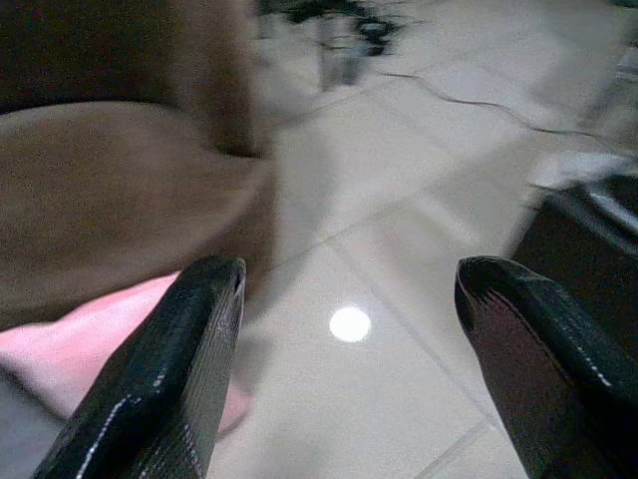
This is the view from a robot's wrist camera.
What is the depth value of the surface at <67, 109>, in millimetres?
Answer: approx. 875 mm
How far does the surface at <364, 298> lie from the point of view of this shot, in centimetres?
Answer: approx. 95.8 cm
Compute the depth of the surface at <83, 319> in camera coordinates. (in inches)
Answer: approx. 22.0 in
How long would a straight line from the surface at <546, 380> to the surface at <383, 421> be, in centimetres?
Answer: approx. 80.3 cm
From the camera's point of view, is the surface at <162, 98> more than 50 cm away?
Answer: yes
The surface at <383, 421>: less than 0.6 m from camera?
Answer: no
